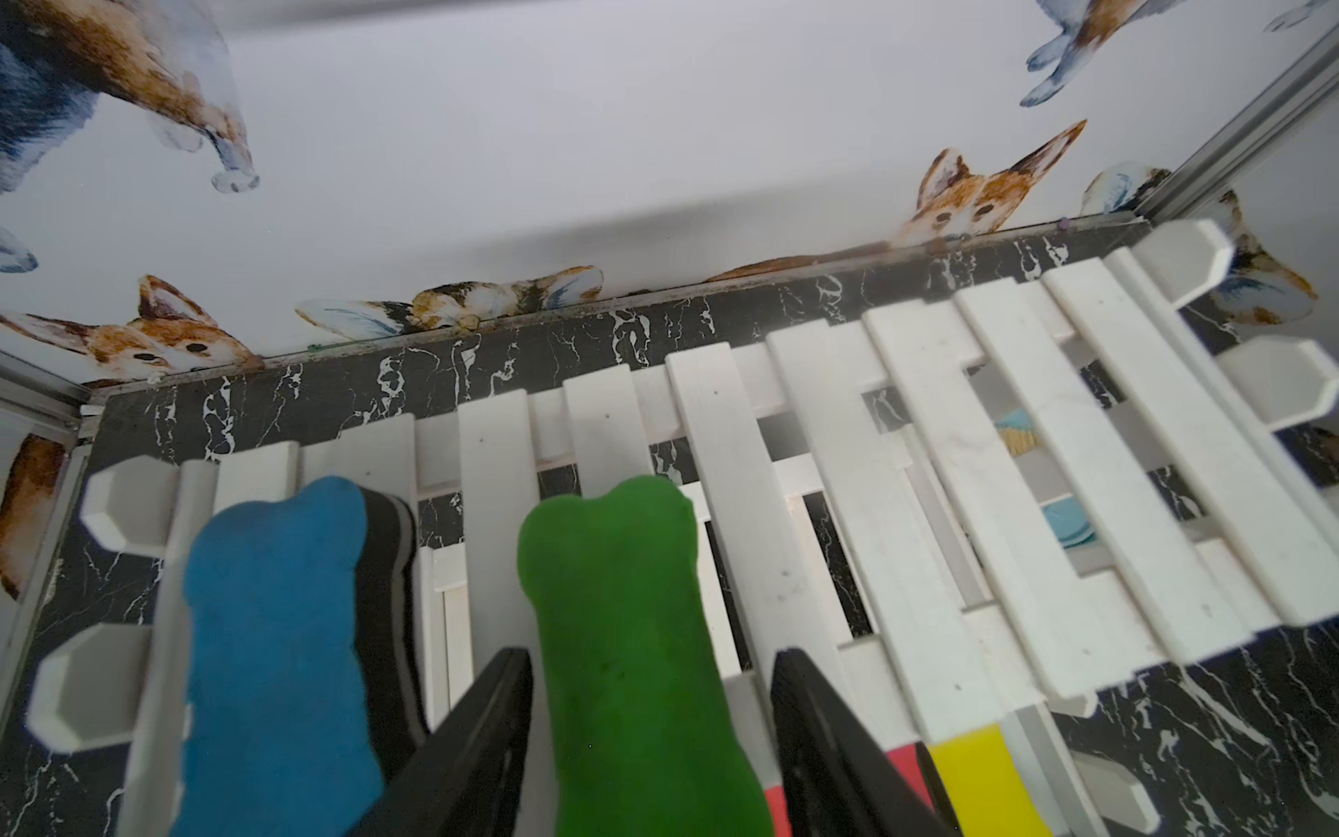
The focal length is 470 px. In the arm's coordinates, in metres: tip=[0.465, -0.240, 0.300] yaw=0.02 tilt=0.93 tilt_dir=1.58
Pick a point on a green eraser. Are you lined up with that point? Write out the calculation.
Green eraser: pixel (623, 637)
Where the gripper would land if lowered vertically: (655, 673)
Gap right in the image ≈ -0.006 m
Gap up in the image ≈ 0.005 m
Image right, in the arm's axes = (cos(yaw), sin(yaw)) = (cos(0.02), sin(0.02)) = (1.000, 0.020)
Image up, in the arm's axes = (-sin(yaw), cos(yaw)) = (-0.020, 1.000)
Move = gap right · image right + gap up · image up = -0.006 · (1.000, 0.020) + 0.005 · (-0.020, 1.000) = (-0.006, 0.005) m
Goal = tip + move = (0.465, -0.240) + (-0.006, 0.005) = (0.459, -0.235) m
Length of the move = √((-0.006)² + 0.005²) = 0.008 m
Lined up (within 0.02 m)? 0.008 < 0.02, so yes
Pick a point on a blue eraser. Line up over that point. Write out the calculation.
Blue eraser: pixel (275, 637)
Where the gripper would land if lowered vertically: (655, 673)
Gap right in the image ≈ -0.072 m
Gap up in the image ≈ 0.005 m
Image right, in the arm's axes = (cos(yaw), sin(yaw)) = (cos(0.02), sin(0.02)) = (1.000, 0.020)
Image up, in the arm's axes = (-sin(yaw), cos(yaw)) = (-0.020, 1.000)
Move = gap right · image right + gap up · image up = -0.072 · (1.000, 0.020) + 0.005 · (-0.020, 1.000) = (-0.072, 0.004) m
Goal = tip + move = (0.465, -0.240) + (-0.072, 0.004) = (0.393, -0.236) m
Length of the move = √((-0.072)² + 0.004²) = 0.072 m
Already lined up (within 0.02 m)? 0.072 ≥ 0.02, so no
